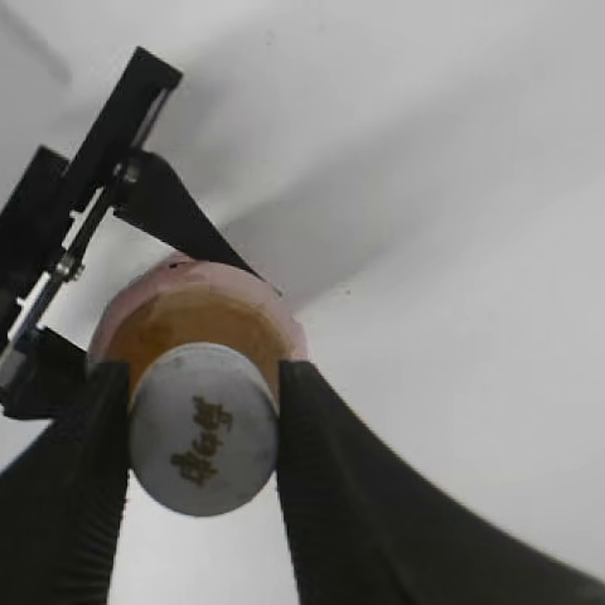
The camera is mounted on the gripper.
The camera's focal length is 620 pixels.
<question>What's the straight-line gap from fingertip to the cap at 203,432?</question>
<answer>0.8 cm</answer>
